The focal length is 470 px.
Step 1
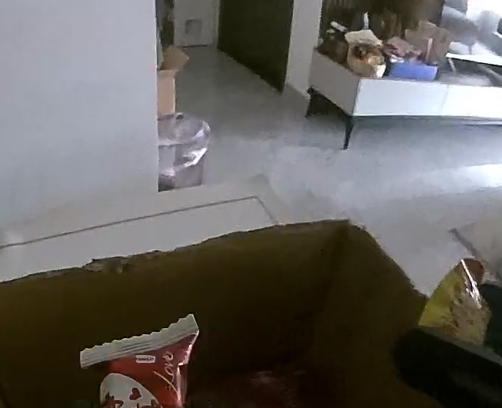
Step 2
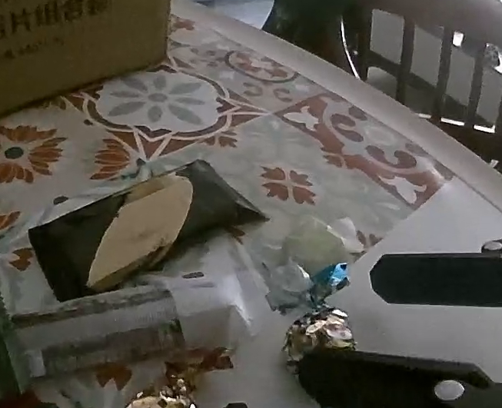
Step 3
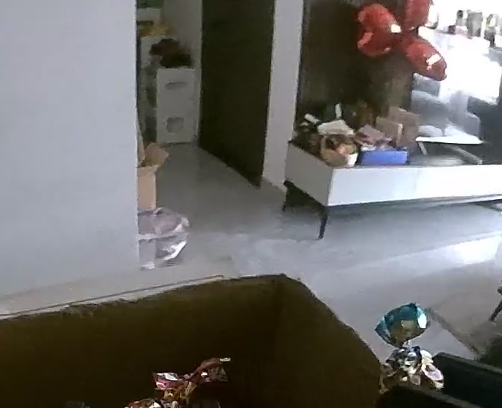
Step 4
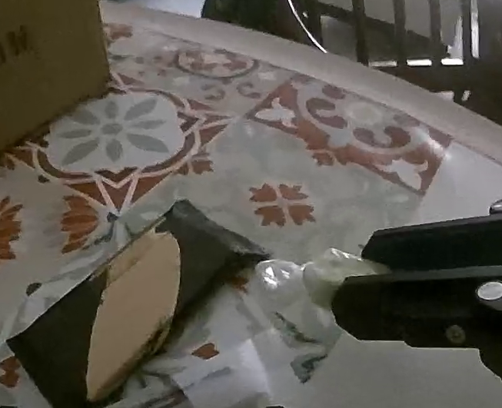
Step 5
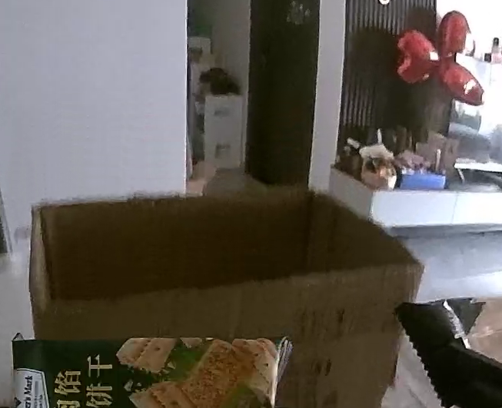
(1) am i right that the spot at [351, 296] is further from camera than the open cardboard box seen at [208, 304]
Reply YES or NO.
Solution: YES
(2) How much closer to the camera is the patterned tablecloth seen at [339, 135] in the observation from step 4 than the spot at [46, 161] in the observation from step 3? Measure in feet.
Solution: 3.2
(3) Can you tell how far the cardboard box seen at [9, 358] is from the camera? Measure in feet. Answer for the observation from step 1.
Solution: 0.7
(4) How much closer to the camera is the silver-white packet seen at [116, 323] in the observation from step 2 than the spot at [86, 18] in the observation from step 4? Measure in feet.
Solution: 0.3
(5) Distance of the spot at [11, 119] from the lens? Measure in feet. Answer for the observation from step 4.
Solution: 0.7
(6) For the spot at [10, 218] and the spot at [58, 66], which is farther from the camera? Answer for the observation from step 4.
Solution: spot at [58, 66]
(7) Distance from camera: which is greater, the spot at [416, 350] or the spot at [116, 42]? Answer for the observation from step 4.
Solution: spot at [116, 42]
